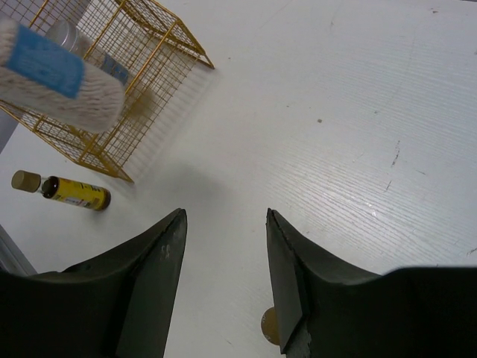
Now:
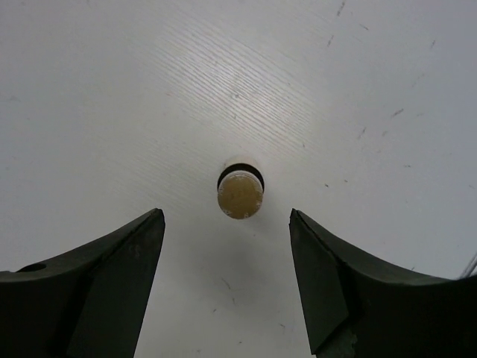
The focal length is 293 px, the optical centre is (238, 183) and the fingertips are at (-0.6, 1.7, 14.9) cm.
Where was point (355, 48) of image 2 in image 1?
[413, 190]
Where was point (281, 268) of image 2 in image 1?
out of view
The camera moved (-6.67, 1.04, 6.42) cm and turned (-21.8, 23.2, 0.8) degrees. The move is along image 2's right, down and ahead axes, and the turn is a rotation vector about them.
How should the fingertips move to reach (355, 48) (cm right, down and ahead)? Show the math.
Match in image 1: (413, 190)
Lens distortion: small
Without the rotation = (413, 190) rotated by (21.8, -23.2, -0.8) degrees = (281, 78)
Shift in x = 281 − 355 = -74 px
Pixels from centre = 281 − 238 = 43 px
Depth = (focal length × move right − pixels from centre × move ahead) / shift = (293 × (-6.67) − 43 × 6.42) / (-74) = (-1954.31 − 276.06) / (-74) = -2230.37 / (-74) = 30.1 cm
Right of the camera ≈ 12.1 cm
Down from the camera ≈ -14.0 cm
Offset = (right, down, depth) − fingertips = (12.1, -14.0, 30.1) − (-0.6, 1.7, 14.9) = (12.7, -15.7, 15.2) cm
Between the fingers? no
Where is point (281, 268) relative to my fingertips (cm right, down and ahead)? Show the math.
Match in image 1: out of view, so can't triangulate
Depth by eye ≈ 34.0 cm
Right of the camera = (x − centre x) × depth / focal length = (281 − 238) × 34.0 / 293 = 5.0 cm
Down from the camera = (y − centre y) × depth / focal length = (268 − 183) × 34.0 / 293 = 9.9 cm
Offset = (right, down, depth) − fingertips = (5.0, 9.9, 34.0) − (-0.6, 1.7, 14.9) = (5.6, 8.2, 19.1) cm
Between the fingers? no
